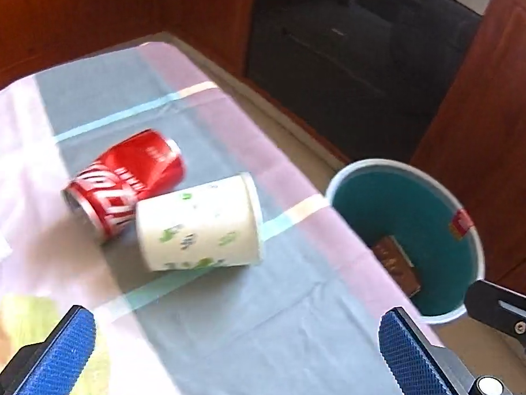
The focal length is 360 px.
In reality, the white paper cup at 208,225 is 5.6 cm wide.
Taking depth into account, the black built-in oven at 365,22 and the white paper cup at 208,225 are 67.7 cm apart.
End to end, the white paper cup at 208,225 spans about 8.4 cm.
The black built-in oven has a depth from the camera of 66.0 cm.
